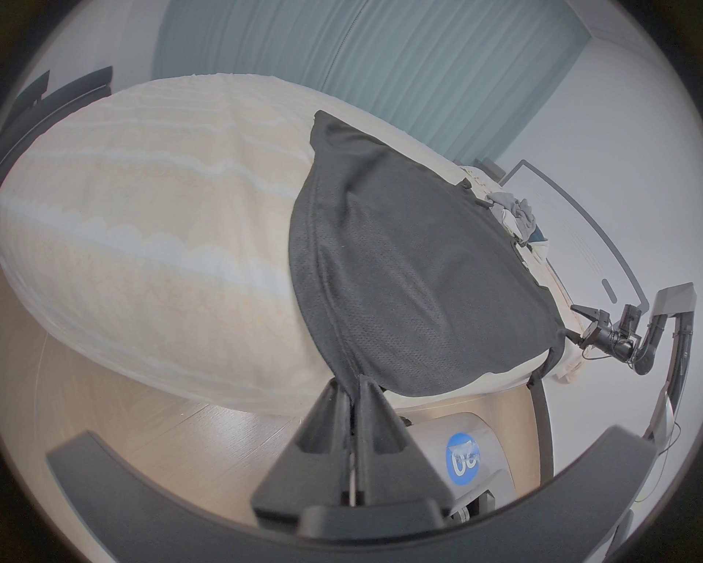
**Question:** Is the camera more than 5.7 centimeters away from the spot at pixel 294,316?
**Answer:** yes

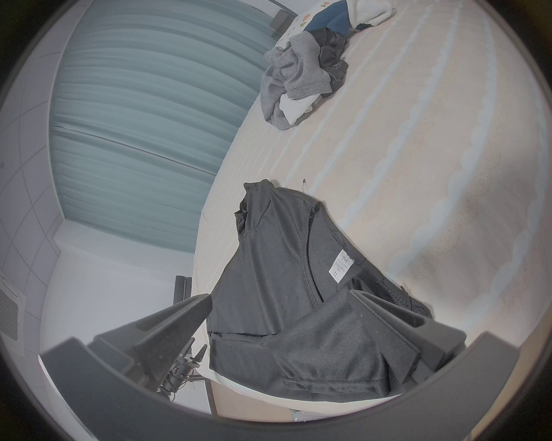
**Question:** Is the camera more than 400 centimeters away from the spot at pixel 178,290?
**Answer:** no

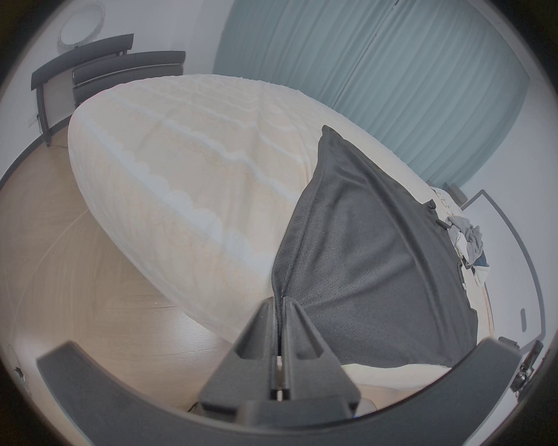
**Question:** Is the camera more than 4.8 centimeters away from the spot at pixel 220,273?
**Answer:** yes

